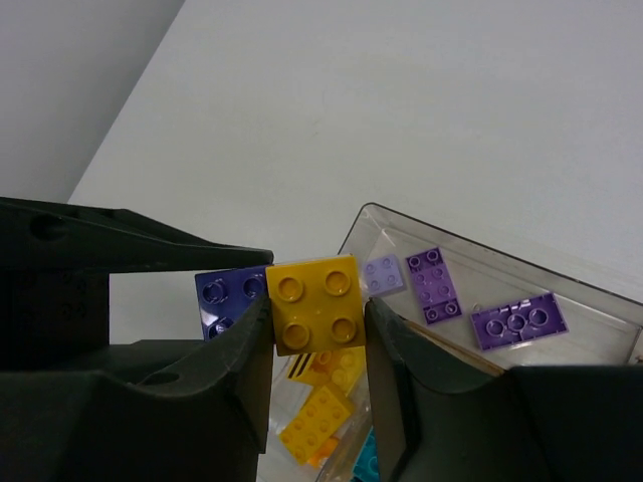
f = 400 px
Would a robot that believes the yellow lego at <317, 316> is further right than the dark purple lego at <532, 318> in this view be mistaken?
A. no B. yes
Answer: B
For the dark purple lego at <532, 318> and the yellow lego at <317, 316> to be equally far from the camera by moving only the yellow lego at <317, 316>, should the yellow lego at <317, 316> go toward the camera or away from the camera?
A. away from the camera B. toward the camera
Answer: A
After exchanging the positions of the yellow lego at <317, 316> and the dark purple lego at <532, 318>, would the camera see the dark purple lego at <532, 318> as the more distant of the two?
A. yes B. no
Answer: B
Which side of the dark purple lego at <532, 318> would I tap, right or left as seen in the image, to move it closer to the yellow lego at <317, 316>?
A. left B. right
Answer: B
